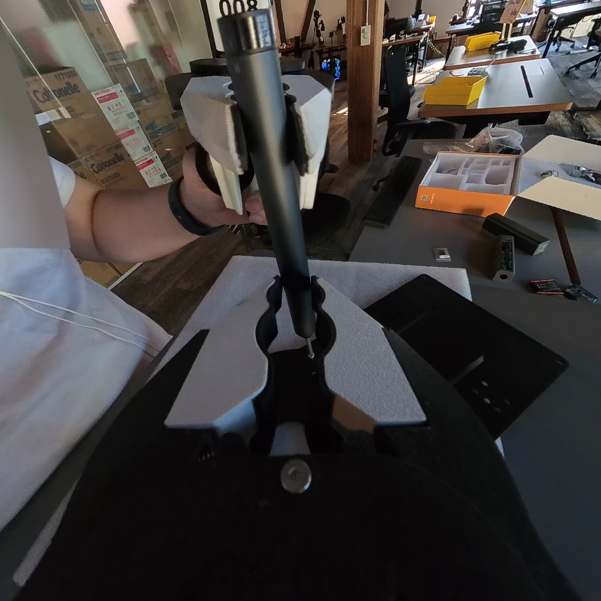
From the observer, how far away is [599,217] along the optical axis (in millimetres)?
735

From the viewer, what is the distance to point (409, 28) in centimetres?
491.6

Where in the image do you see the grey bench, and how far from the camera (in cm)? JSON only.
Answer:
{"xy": [552, 455], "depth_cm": 15.6}

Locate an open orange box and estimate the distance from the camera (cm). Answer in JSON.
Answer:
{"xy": [465, 201], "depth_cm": 88.0}

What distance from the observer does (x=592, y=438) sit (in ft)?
0.519

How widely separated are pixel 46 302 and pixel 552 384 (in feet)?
1.345

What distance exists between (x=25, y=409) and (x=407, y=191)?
47.62 inches

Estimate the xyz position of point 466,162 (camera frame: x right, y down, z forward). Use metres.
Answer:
(0.685, -0.569, 1.039)

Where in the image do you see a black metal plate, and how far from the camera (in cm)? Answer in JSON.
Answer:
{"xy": [455, 351], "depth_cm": 20.3}

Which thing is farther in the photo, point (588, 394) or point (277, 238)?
point (588, 394)

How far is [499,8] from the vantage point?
3.501 m

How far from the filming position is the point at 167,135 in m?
2.339

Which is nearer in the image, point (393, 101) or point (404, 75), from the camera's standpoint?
point (393, 101)

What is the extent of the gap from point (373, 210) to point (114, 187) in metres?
2.161

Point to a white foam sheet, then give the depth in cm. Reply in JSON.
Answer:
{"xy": [374, 279], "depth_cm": 27.6}

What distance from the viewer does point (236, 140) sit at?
3.37 inches

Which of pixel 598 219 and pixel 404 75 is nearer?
pixel 598 219

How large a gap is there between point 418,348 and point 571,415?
0.100m

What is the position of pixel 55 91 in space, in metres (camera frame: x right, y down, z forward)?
(-1.586, -1.355, 1.633)

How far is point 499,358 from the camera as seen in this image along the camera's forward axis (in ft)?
0.640

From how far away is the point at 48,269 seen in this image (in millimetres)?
235
